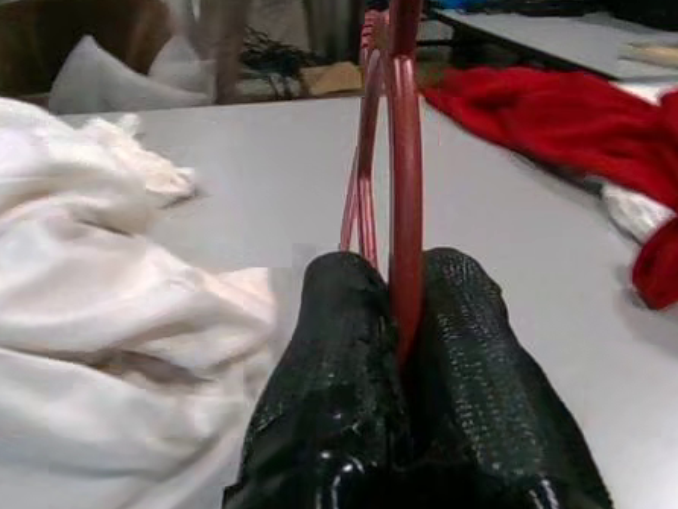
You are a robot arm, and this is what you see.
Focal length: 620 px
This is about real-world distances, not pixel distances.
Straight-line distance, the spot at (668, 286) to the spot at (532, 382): 0.325 m.
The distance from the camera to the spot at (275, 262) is 0.406 m.
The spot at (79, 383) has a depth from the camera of 0.229 m.
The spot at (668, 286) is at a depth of 0.346 m.
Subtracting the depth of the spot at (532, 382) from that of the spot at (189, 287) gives 0.209 m.
